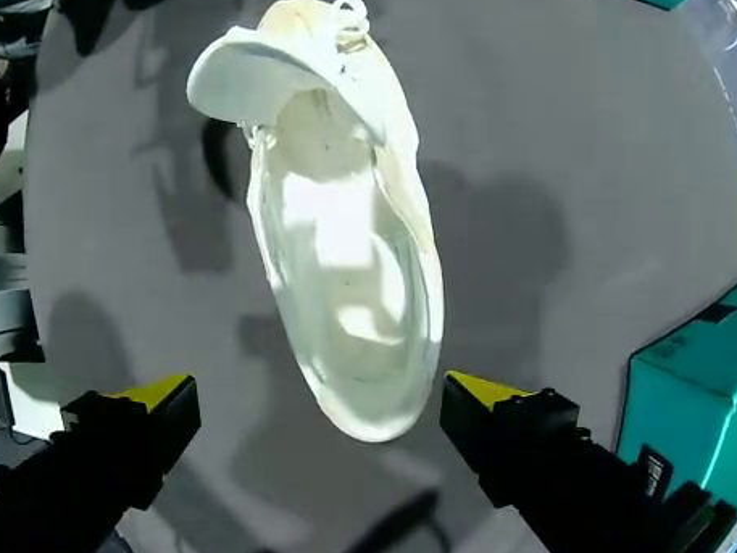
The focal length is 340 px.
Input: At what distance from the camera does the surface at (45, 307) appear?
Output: Around 246 millimetres
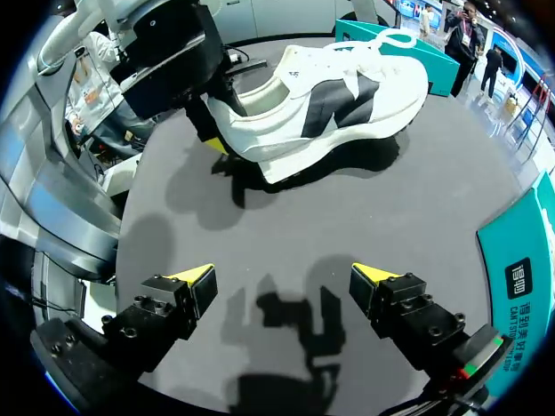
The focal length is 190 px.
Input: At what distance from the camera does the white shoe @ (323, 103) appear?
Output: Around 171 millimetres
